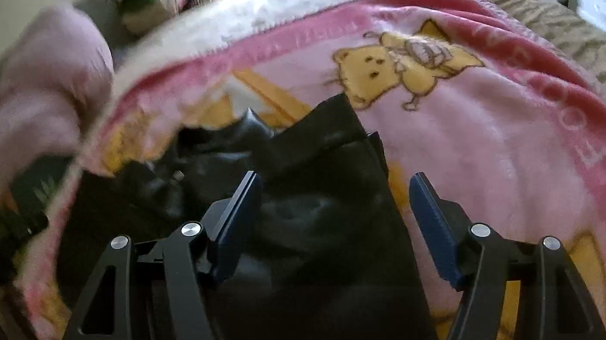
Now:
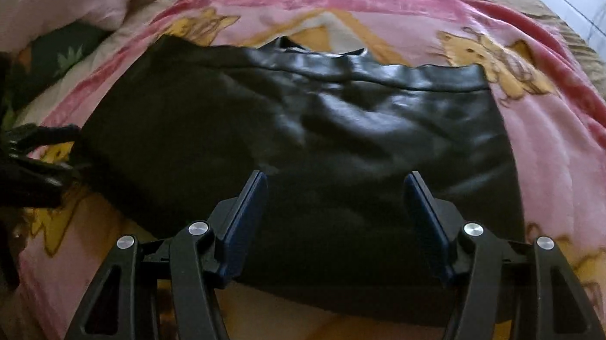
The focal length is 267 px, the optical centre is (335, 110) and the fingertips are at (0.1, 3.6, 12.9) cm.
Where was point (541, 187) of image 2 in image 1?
[470, 194]
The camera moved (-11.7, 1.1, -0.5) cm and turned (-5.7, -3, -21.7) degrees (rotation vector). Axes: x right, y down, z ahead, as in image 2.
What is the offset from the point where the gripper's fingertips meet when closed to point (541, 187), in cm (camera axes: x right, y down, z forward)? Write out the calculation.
Match in image 1: (470, 194)
Lens distortion: too large to triangulate
Depth by eye: about 20.0 cm
Right of the camera: about 20.6 cm
Down from the camera: about 7.7 cm
From the fingertips = (right, down, depth) - fingertips = (20.6, 7.7, 20.0) - (0.1, 3.6, 12.9) = (20.5, 4.1, 7.1) cm
Would closing now pinch that exact spot? no
